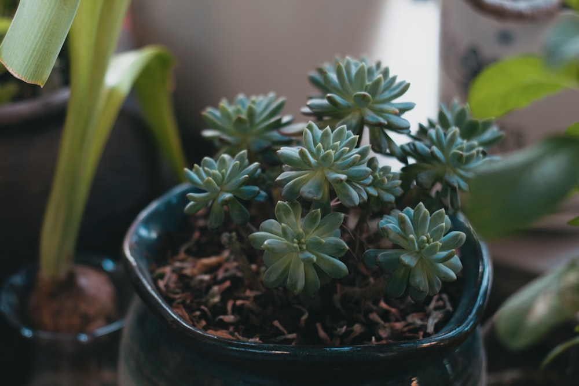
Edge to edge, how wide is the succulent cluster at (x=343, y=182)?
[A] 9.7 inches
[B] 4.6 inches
B
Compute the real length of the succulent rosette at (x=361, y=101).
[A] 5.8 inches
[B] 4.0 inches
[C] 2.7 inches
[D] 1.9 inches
D
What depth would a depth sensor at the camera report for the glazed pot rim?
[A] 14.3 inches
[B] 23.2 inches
A
